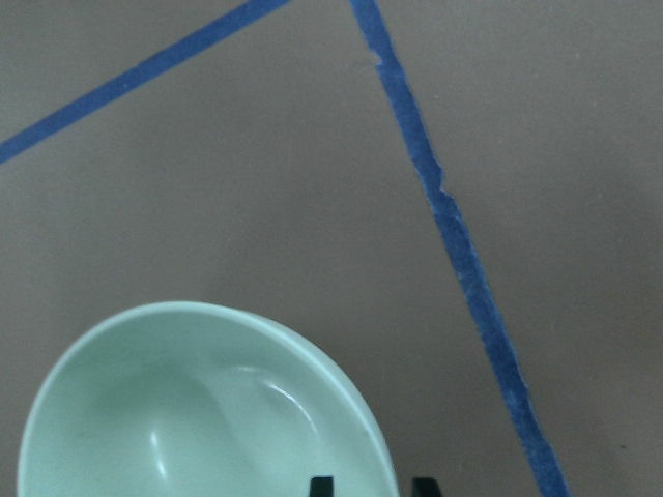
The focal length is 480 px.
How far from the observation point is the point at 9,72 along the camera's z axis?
243mm

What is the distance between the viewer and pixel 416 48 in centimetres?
18.6

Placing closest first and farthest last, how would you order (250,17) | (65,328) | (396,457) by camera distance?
1. (396,457)
2. (250,17)
3. (65,328)

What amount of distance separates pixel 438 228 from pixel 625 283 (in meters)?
0.07

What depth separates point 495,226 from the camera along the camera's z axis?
0.18 m

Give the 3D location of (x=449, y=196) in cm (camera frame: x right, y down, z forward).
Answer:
(4.4, -1.9, 18.2)

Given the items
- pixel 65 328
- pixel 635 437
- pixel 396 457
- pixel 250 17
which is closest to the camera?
pixel 635 437

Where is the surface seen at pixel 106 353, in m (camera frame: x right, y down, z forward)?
(-0.080, 0.038, 0.169)

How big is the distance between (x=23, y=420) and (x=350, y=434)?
0.577 ft

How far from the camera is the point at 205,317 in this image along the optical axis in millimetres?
155

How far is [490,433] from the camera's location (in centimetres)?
17.7

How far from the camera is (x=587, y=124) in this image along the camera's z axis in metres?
0.17

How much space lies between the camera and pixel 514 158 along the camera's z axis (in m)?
0.18

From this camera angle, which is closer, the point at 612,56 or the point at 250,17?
the point at 612,56

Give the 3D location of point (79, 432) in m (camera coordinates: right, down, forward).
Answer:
(-0.098, 0.071, 0.184)

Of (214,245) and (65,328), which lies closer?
(214,245)

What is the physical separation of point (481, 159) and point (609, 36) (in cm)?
6.0

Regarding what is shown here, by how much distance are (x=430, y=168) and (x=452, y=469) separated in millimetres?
115

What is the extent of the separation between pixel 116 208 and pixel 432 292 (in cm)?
14.9

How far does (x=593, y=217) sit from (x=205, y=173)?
0.15 meters

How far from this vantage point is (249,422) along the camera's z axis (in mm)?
197

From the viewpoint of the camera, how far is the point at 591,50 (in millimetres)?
169

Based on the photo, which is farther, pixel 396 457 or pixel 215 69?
pixel 215 69
